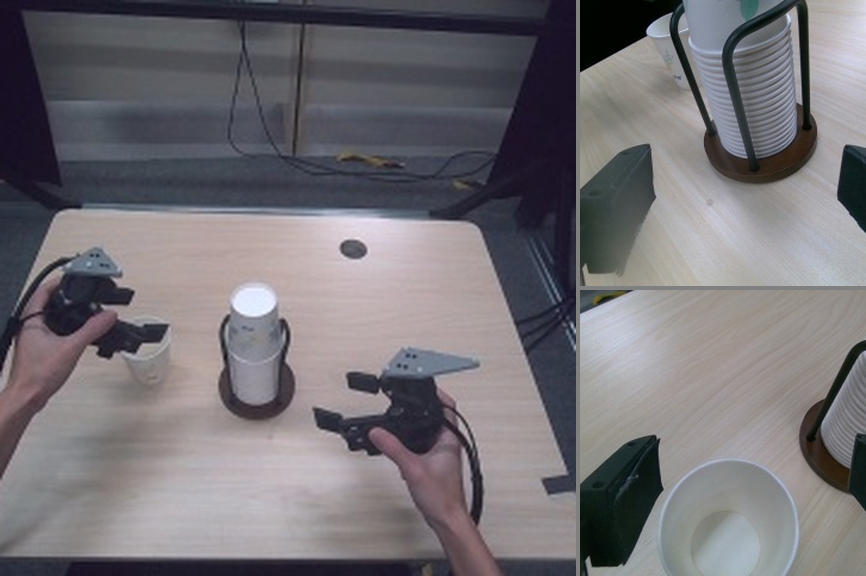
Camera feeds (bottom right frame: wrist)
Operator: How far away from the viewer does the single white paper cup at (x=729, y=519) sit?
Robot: 0.211 meters
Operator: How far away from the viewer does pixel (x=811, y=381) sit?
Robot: 0.293 meters
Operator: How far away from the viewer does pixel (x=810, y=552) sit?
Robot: 0.198 meters
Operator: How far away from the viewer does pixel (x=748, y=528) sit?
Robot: 0.207 meters
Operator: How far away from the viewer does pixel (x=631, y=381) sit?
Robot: 0.289 meters
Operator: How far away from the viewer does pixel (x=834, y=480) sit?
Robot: 0.219 meters
